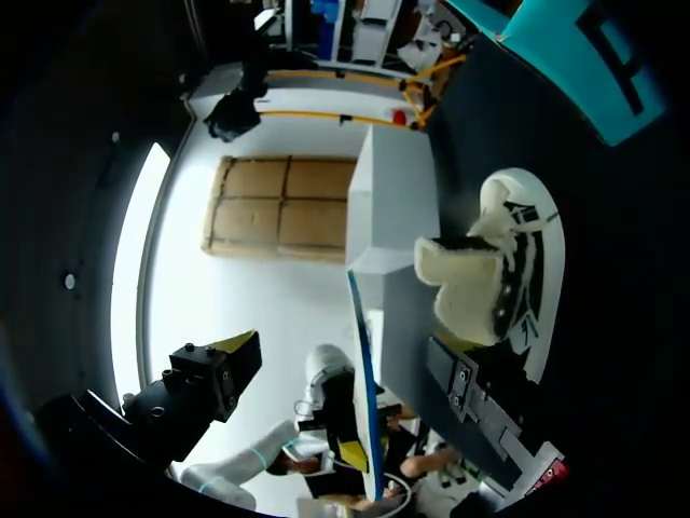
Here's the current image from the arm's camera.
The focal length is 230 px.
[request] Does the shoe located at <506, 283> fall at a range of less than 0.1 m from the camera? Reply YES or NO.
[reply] NO
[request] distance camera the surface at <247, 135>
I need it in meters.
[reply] Roughly 1.773 m
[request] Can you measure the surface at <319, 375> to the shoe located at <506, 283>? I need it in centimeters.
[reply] Roughly 30.8 cm
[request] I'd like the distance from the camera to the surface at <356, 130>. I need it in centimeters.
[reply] Roughly 183.5 cm
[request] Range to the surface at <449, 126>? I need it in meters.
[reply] Roughly 0.367 m
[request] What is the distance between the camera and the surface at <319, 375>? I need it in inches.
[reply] Roughly 13.3 in
